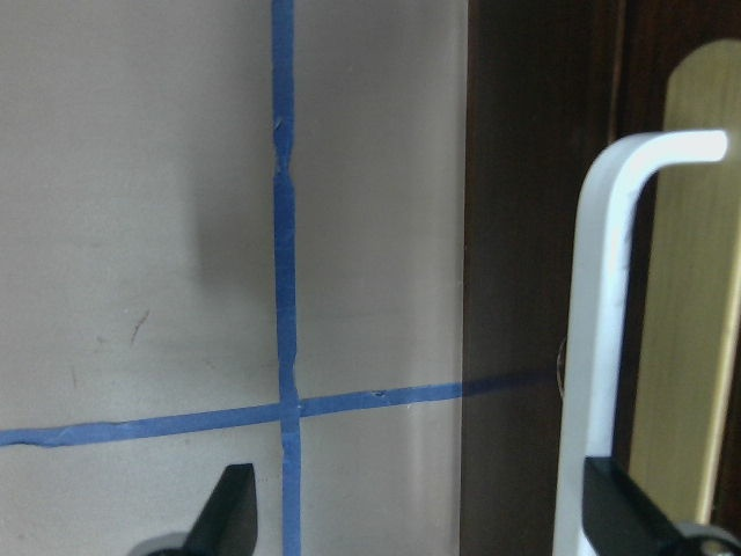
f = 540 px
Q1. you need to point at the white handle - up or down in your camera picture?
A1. Up

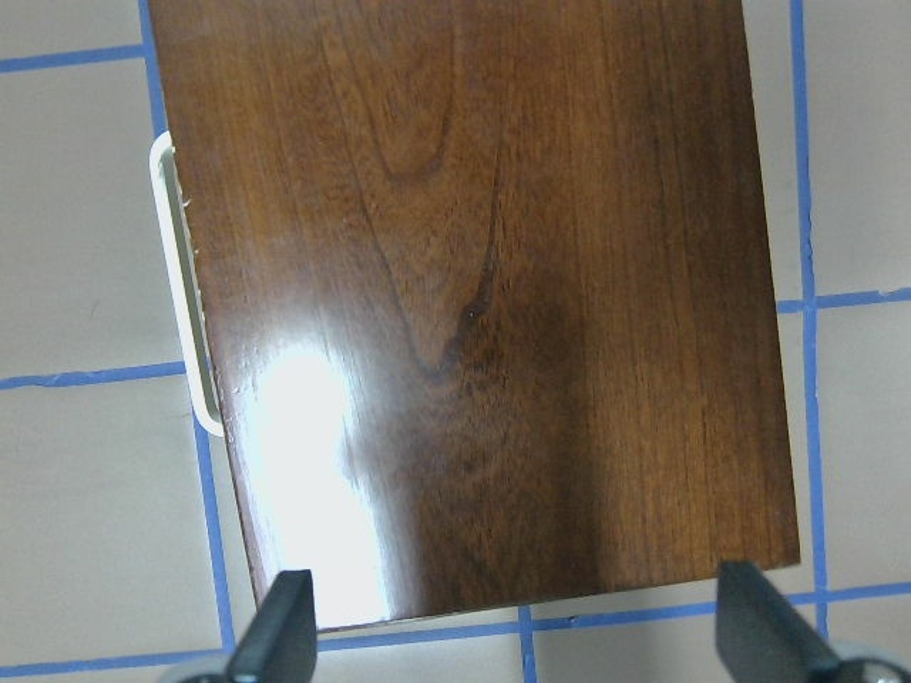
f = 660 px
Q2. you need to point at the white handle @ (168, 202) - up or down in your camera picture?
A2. Up

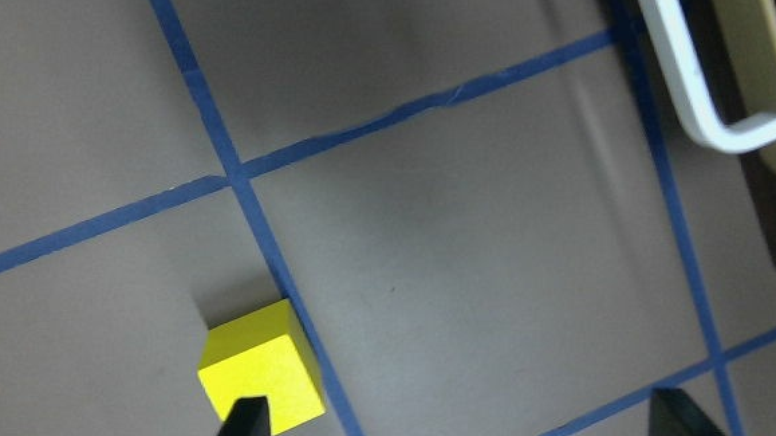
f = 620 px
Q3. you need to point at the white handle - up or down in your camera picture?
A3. Up

